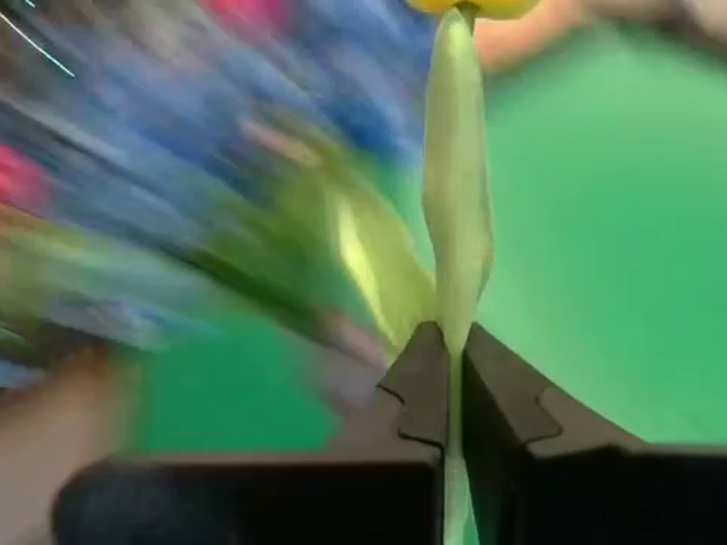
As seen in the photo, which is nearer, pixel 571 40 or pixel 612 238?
pixel 612 238

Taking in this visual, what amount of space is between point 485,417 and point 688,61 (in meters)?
0.56

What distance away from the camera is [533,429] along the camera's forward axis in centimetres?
6.2

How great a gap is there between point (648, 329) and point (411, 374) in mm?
312

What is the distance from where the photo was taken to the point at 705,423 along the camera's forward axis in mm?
277

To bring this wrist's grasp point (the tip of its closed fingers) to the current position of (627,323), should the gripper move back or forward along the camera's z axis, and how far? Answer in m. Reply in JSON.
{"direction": "forward", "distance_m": 0.225}

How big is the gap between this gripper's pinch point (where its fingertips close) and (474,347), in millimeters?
19

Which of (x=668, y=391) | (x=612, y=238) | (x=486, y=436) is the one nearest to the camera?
(x=486, y=436)

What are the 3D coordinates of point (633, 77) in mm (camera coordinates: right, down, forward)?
(283, -204, 494)

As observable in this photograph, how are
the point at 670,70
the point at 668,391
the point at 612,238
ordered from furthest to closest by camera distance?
the point at 670,70 > the point at 612,238 > the point at 668,391

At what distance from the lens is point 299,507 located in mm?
36

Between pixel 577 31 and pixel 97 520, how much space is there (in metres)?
0.70

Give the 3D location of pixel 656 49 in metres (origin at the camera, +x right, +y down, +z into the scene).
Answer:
(0.318, -0.243, 0.510)

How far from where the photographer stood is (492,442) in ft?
0.25

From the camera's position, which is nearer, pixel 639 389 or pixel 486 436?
pixel 486 436

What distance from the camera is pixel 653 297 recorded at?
1.108 ft

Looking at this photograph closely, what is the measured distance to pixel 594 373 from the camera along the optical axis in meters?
0.32

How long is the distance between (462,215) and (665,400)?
26.6cm

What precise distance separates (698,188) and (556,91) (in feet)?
0.68

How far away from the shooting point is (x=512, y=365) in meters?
0.08

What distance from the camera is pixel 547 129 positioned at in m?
0.49

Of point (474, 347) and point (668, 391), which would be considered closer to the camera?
point (474, 347)

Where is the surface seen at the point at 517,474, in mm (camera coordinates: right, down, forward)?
(21, 27, 65)

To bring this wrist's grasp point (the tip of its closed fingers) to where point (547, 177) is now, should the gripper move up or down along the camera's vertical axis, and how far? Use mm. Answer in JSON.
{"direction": "up", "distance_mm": 107}

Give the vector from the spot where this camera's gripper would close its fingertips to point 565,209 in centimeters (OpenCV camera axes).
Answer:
(15.9, -7.3, 30.9)

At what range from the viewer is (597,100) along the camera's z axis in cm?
49.3

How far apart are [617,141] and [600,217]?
0.10 meters
